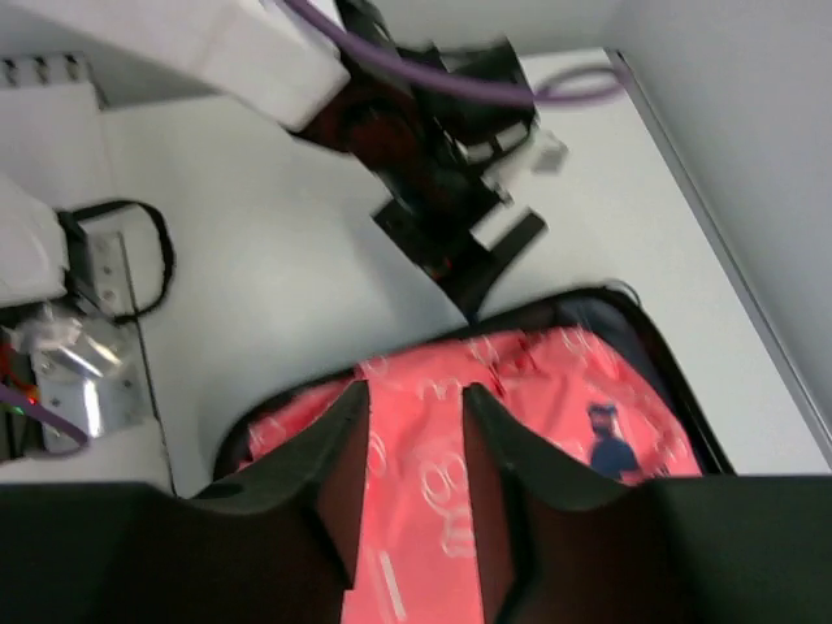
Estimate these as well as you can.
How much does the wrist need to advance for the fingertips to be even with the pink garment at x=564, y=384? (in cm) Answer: 15 cm.
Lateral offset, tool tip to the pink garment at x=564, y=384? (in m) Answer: Right 0.12 m.
